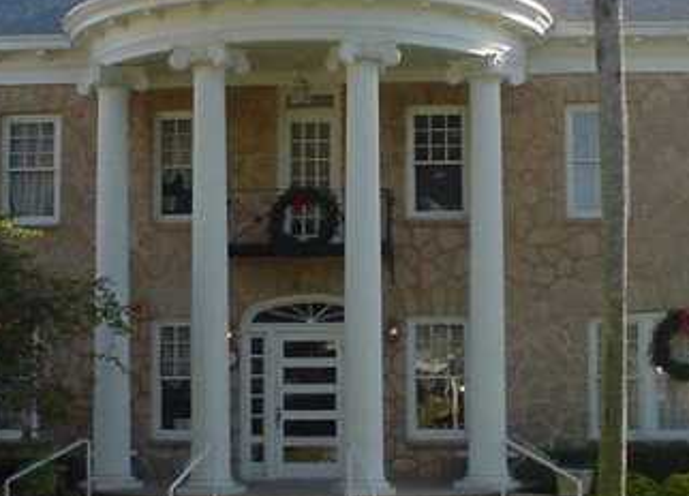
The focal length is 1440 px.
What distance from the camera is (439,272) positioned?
21546 millimetres

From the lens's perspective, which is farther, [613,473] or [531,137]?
[531,137]

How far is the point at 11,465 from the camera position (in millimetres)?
20403

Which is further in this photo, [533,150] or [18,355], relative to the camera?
[533,150]

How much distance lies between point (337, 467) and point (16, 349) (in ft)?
23.6

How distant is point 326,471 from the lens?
2151cm

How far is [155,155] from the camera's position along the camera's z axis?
73.1 ft

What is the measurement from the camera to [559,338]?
836 inches

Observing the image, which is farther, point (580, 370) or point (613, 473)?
point (580, 370)

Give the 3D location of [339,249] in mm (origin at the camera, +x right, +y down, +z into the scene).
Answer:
(-77, 14, 21068)

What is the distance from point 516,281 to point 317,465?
13.3 feet

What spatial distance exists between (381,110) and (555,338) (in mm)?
4306

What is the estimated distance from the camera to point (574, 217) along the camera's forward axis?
2139 cm

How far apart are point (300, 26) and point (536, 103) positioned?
4.52 meters

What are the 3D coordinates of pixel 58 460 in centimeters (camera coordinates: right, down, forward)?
(-400, 298, 2025)

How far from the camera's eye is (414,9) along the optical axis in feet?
61.9

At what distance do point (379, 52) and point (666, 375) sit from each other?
6.81 metres

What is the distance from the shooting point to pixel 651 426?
21.5 metres

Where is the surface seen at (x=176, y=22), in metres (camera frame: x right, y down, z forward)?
(-2.24, -3.01, 19.14)

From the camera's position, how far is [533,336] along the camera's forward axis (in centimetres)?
2127

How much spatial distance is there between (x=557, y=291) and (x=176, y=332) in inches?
229
